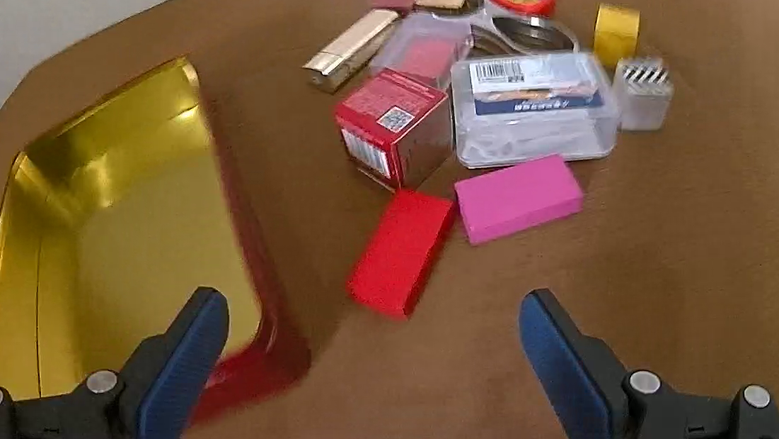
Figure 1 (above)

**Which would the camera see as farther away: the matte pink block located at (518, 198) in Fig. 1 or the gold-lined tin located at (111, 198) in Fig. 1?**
the gold-lined tin

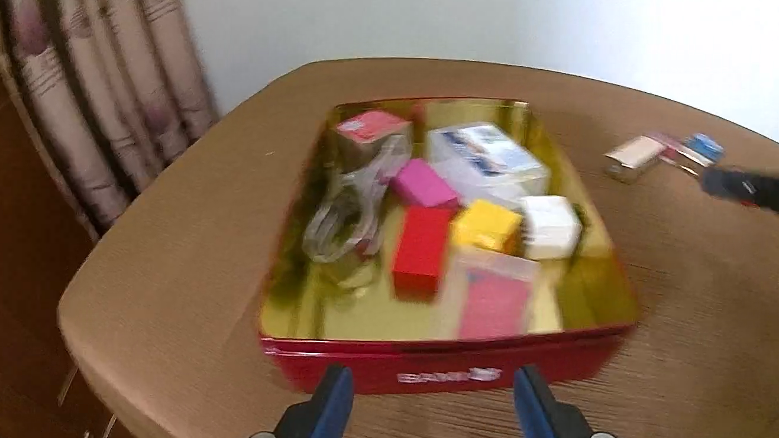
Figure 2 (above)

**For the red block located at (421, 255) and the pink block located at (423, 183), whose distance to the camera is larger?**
the pink block

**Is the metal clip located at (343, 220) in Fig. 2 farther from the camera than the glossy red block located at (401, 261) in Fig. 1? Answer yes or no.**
yes

